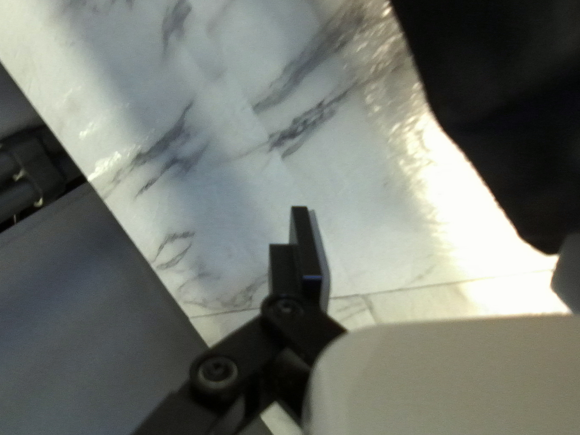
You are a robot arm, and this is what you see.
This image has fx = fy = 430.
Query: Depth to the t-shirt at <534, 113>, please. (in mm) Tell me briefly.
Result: From the lens, the t-shirt at <534, 113> is about 142 millimeters away.
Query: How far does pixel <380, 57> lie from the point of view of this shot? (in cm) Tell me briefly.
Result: Along the camera's viewing axis, pixel <380, 57> is 17.9 centimeters out.
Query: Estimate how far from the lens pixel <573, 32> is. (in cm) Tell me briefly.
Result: In camera coordinates, pixel <573, 32> has a depth of 12.6 centimeters.
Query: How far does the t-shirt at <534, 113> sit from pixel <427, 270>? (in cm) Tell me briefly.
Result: The distance separating pixel <427, 270> and the t-shirt at <534, 113> is roughly 9.9 centimeters.
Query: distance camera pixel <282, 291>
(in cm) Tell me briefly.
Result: Pixel <282, 291> is at a depth of 11.3 centimeters.
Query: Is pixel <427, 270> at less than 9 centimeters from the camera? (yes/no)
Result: no
